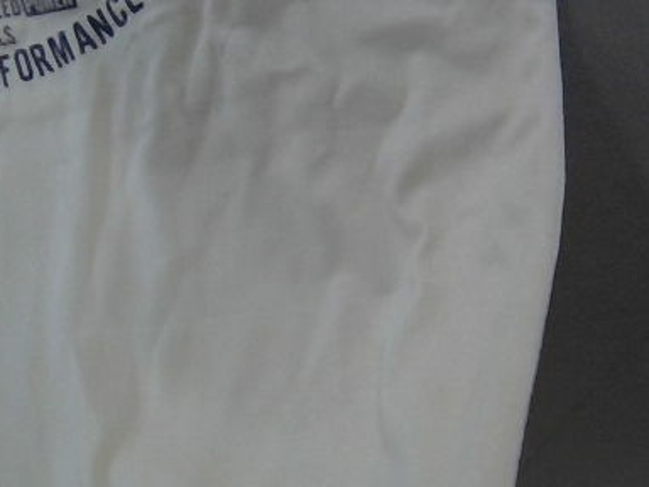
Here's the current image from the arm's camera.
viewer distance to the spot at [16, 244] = 26 cm
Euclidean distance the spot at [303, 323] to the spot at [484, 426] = 6 cm
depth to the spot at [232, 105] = 24 cm
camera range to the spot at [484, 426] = 21 cm
